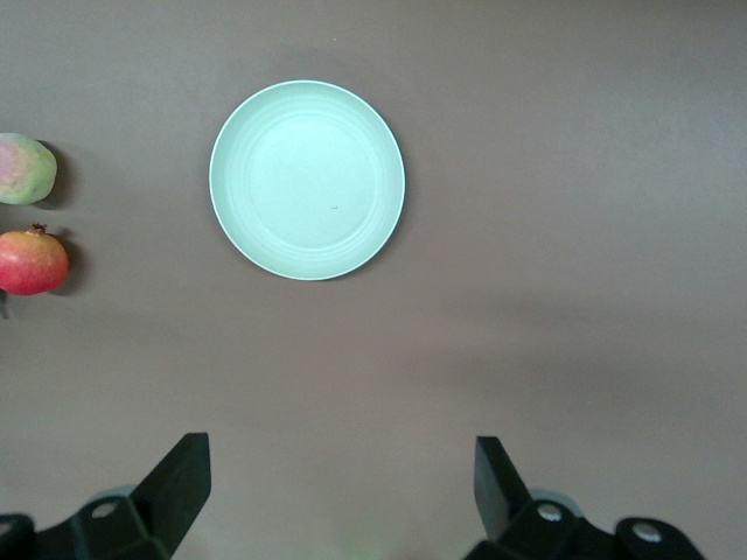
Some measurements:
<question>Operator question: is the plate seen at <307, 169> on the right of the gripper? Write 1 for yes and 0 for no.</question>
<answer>0</answer>
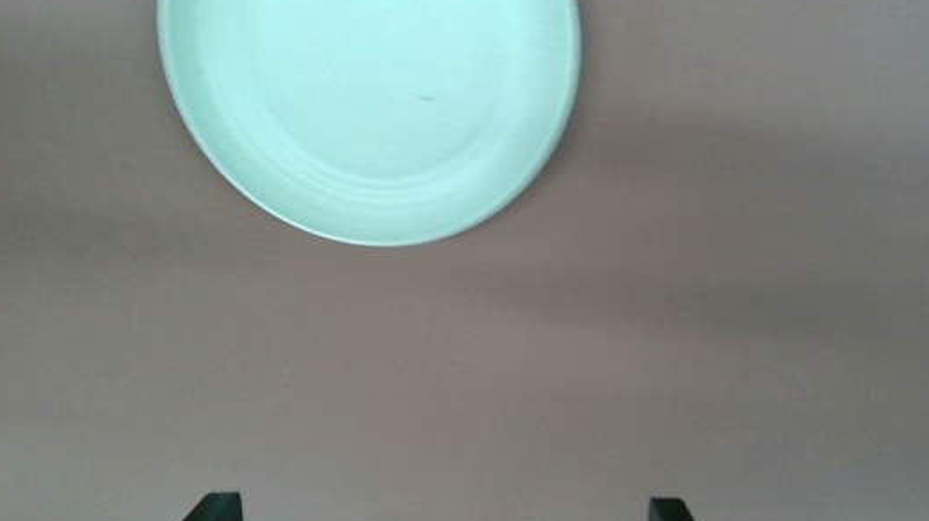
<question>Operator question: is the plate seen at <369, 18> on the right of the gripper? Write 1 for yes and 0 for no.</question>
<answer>0</answer>
